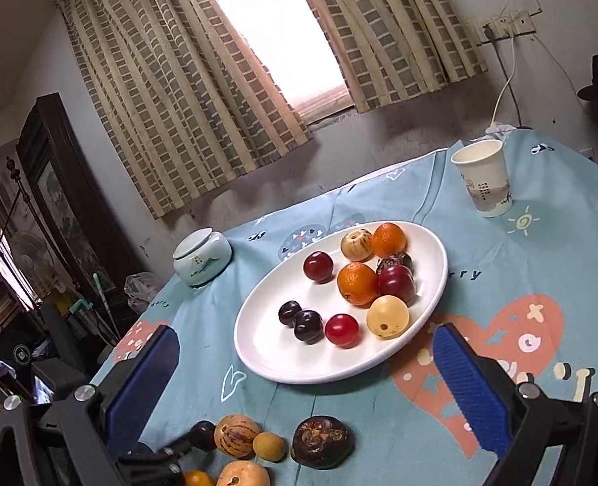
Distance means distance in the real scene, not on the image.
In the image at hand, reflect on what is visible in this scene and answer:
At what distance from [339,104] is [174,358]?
108.3cm

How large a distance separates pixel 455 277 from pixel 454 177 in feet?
0.829

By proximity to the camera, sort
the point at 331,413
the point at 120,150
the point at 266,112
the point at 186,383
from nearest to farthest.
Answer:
the point at 331,413, the point at 186,383, the point at 266,112, the point at 120,150

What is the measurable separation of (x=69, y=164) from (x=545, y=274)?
1.929 meters

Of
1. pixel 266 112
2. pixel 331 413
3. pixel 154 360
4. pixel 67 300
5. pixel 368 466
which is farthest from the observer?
pixel 67 300

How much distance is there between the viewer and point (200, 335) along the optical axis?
44.5 cm

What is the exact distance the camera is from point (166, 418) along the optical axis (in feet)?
1.005

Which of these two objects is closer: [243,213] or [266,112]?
[266,112]

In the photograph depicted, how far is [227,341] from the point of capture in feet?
1.307

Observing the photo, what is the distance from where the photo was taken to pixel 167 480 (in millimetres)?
166

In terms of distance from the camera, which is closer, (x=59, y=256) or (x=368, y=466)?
(x=368, y=466)

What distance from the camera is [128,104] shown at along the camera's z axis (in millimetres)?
1108

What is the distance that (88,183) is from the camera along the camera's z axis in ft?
4.647

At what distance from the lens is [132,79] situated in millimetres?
1082

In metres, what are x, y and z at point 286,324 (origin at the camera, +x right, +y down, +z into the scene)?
(-0.015, 0.096, 0.349)

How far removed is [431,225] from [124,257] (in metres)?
1.705

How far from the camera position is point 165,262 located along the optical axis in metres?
1.630

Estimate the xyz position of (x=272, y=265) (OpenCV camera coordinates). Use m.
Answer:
(-0.046, 0.040, 0.529)

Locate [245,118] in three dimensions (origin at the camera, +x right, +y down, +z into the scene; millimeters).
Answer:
(-197, -452, 1030)

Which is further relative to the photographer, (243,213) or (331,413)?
(243,213)

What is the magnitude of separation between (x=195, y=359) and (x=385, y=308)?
0.283 meters

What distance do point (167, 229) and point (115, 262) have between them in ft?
1.357

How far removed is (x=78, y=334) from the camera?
2.316 m
